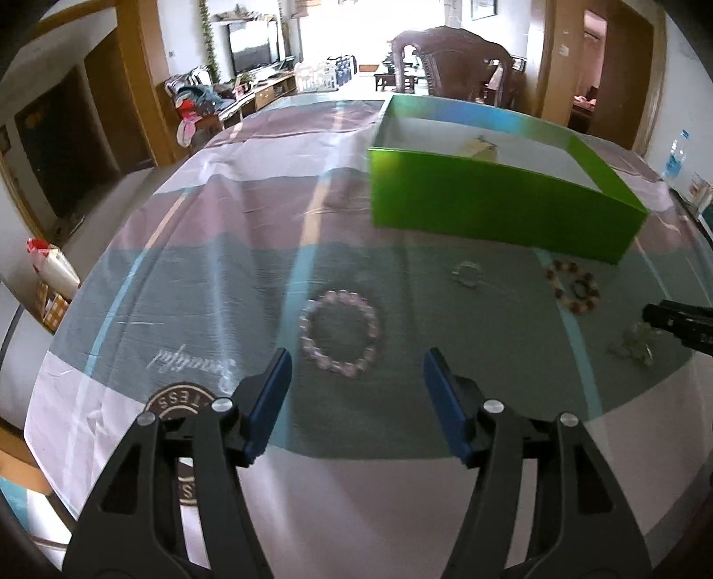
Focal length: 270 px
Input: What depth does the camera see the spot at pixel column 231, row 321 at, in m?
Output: The spot at pixel column 231, row 321 sits about 0.163 m away.
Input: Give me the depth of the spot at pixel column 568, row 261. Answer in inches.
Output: Depth: 7.9 in.
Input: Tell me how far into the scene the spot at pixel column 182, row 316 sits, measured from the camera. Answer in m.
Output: 0.183 m from the camera.
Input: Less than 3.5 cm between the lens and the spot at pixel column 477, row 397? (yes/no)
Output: no
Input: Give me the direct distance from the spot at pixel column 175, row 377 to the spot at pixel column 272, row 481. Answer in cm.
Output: Roughly 9.8 cm in a straight line.
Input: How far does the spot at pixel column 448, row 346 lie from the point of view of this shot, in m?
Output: Depth: 0.162 m.
